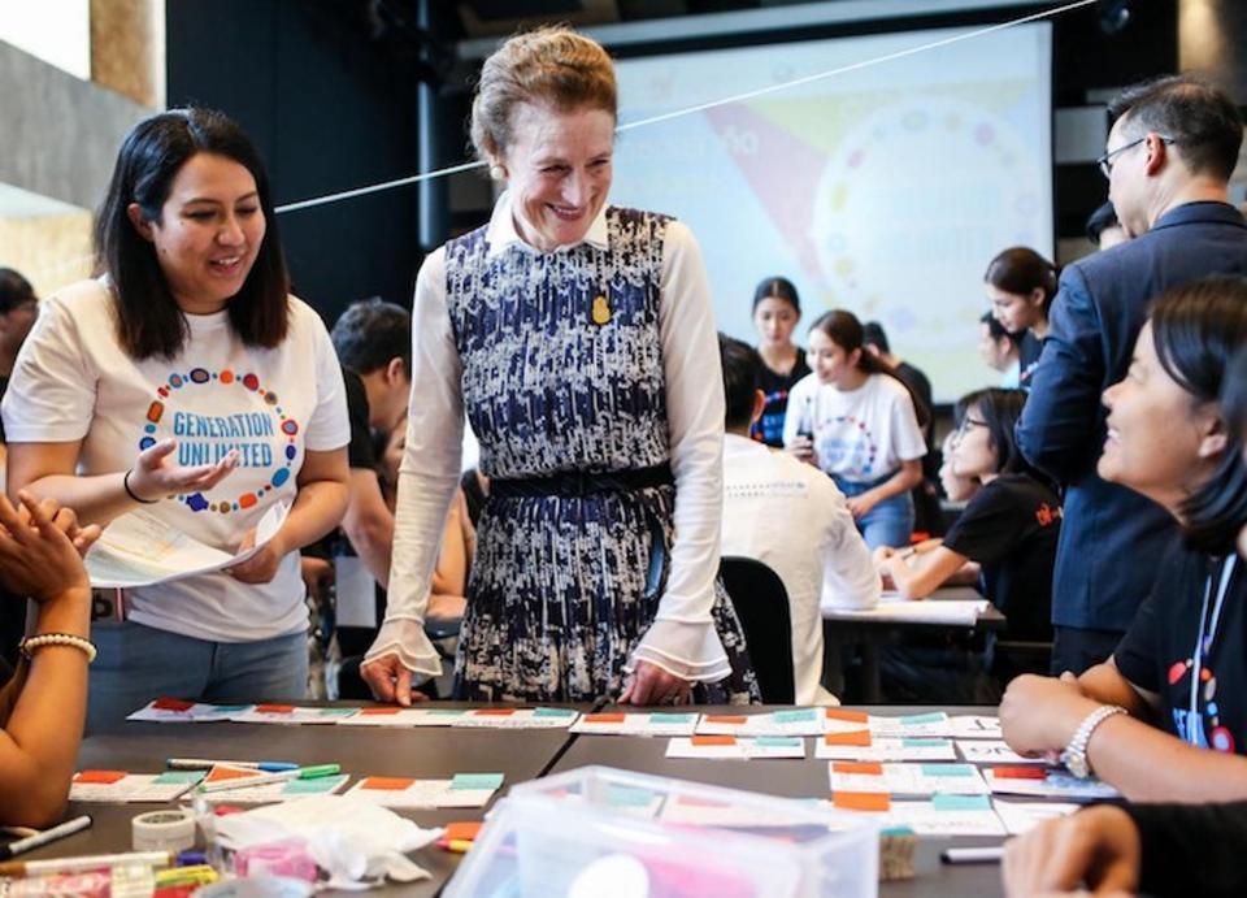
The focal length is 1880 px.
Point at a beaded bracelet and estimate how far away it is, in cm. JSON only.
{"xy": [56, 641], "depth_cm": 200.3}
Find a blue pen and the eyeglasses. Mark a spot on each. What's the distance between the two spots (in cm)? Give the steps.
Blue pen: pixel (230, 763), depth ≈ 205.5 cm
Eyeglasses: pixel (1120, 150), depth ≈ 280.5 cm
Offset in the image plane ≈ 141.2 cm
Depth offset = 280.5 - 205.5 = 75.0 cm
Distance = √(offset in the image plane² + depth offset²) = √(141.2² + 75.0²) = 159.9 cm
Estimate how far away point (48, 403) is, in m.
2.32
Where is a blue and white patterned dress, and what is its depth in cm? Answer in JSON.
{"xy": [555, 423], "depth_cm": 237.6}
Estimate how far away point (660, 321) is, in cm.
240.2
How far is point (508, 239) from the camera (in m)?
2.44
